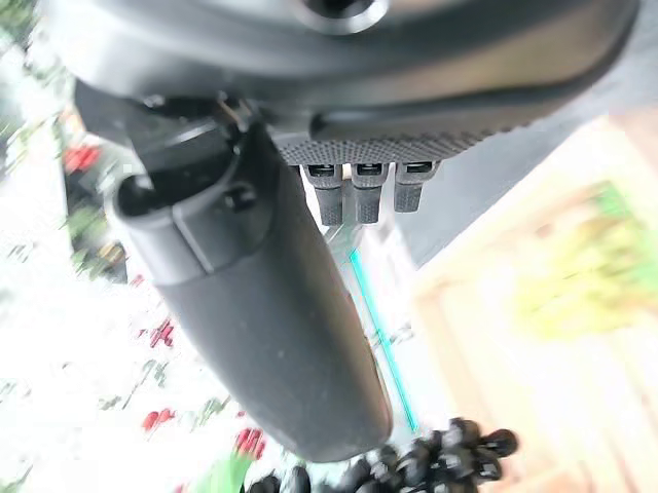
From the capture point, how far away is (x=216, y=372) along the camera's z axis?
6.9cm

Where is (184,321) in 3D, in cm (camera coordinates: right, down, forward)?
(-2.8, 1.3, 6.2)

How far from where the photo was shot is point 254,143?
54 millimetres

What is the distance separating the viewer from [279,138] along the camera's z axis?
69 mm

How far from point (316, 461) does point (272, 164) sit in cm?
8.6

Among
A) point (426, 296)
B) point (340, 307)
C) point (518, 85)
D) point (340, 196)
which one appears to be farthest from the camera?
point (426, 296)

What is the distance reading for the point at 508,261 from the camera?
0.45 metres

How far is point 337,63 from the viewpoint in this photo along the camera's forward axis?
0.04 metres

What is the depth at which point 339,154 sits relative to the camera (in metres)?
0.09

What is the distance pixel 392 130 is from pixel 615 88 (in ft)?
1.15

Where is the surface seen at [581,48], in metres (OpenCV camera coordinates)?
(0.038, -0.031, 0.045)

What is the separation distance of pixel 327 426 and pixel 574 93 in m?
0.09

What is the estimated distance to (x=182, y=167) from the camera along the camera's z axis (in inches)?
2.07

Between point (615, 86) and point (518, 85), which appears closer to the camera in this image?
point (518, 85)

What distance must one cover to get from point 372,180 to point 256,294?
0.349 ft

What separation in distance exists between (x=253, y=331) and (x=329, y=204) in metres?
0.10

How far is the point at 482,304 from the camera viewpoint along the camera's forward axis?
0.53 m

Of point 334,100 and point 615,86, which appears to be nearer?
point 334,100

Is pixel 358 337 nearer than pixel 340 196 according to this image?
Yes

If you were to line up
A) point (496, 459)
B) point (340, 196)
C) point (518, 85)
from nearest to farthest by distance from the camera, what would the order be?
1. point (518, 85)
2. point (340, 196)
3. point (496, 459)

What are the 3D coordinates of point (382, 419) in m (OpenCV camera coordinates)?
(0.018, 0.051, 0.097)

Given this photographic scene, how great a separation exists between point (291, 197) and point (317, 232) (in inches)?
0.44

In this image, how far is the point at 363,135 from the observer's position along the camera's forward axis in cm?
6.2
